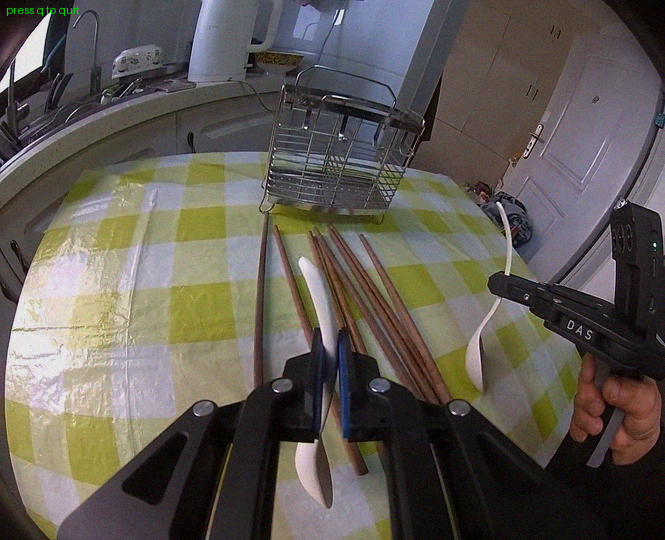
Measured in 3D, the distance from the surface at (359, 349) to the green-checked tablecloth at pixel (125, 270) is 23.6 cm.
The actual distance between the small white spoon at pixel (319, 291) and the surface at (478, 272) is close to 31.9 cm.
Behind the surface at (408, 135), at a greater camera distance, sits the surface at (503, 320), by 5.9 cm.
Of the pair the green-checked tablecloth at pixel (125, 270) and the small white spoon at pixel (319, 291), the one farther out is the green-checked tablecloth.
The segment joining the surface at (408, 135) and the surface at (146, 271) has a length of 29.6 cm.
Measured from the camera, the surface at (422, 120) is 23.6 cm away.
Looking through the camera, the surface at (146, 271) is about 20.1 cm away.
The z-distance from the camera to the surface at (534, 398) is 21.6 cm.
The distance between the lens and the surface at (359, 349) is 20.8 cm.
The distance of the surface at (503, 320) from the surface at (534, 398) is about 12.0 cm.
